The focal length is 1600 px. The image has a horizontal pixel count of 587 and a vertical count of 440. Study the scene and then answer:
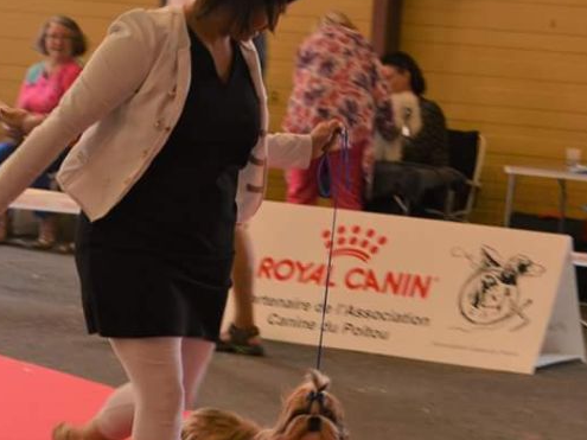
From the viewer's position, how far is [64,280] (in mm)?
8996

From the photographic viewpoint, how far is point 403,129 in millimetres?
9825

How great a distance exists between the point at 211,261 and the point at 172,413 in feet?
1.08

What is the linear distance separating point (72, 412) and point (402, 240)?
234 cm

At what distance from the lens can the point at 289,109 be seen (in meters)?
8.88

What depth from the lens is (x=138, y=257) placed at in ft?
10.7

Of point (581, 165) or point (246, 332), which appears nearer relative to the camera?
point (246, 332)

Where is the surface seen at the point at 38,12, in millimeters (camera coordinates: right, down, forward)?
(-1931, -1571, 12249)

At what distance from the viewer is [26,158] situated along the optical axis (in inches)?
129

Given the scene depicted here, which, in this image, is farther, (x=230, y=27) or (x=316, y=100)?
(x=316, y=100)

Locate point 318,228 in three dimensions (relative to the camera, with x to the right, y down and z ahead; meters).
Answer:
(0.12, 0.04, 7.37)

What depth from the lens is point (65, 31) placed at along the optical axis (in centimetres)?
1064

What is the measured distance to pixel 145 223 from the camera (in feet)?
10.7

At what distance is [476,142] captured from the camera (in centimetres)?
1057

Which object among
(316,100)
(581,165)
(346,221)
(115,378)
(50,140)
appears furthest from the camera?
(581,165)

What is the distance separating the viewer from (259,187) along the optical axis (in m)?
3.57

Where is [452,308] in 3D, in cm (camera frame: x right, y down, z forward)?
(71, 40, 711)

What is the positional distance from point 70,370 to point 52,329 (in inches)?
39.9

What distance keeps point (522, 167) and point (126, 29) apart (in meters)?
7.15

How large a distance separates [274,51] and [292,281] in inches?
178

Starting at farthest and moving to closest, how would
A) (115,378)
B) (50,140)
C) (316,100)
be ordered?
(316,100)
(115,378)
(50,140)

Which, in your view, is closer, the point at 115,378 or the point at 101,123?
the point at 101,123

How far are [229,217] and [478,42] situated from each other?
7.80 metres
